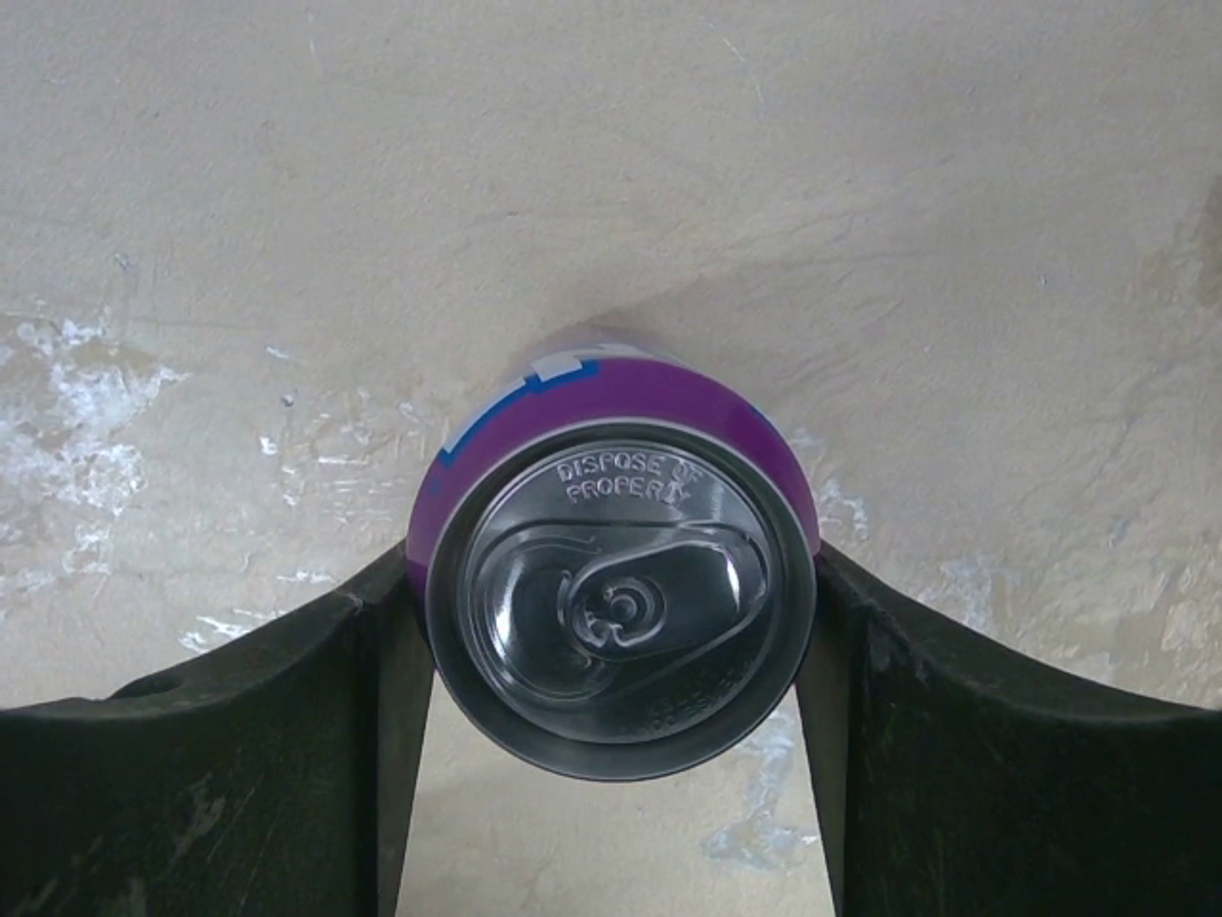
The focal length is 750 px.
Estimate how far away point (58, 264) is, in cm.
19.5
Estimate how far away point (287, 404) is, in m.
0.206
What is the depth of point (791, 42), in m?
0.202
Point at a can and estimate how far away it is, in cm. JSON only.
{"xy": [613, 533], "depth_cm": 10.9}
